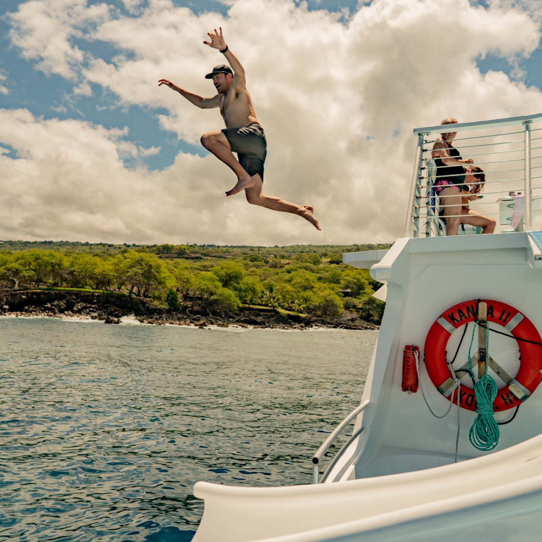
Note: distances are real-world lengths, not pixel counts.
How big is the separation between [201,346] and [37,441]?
28060 millimetres

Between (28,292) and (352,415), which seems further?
(28,292)

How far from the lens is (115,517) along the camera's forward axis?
5.66 meters

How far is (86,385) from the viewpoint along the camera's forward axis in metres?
16.5

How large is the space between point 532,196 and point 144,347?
30.7 meters

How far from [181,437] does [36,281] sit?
261ft

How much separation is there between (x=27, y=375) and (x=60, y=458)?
11.7m

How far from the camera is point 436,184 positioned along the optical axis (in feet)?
18.9

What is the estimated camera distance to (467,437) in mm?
4707

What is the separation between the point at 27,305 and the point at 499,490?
7790cm

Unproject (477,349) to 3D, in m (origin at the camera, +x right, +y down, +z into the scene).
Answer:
(2.15, 0.82, 4.68)

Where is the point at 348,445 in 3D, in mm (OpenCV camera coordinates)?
(762, 1729, 4441)

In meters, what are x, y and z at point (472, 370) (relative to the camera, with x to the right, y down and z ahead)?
(2.10, 1.04, 4.69)

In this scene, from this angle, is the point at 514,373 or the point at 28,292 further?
the point at 28,292

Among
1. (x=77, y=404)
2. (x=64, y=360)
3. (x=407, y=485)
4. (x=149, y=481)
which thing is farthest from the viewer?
(x=64, y=360)

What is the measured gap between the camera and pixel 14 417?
11180mm

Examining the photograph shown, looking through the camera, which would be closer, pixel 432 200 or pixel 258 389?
pixel 432 200

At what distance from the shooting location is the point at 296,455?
883cm

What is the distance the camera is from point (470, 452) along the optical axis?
15.3 feet

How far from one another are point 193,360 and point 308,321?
2035 inches

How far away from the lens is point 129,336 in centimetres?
4328

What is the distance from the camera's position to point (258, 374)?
22.2 meters

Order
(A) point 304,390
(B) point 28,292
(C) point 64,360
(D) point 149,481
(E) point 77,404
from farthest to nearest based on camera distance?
(B) point 28,292
(C) point 64,360
(A) point 304,390
(E) point 77,404
(D) point 149,481
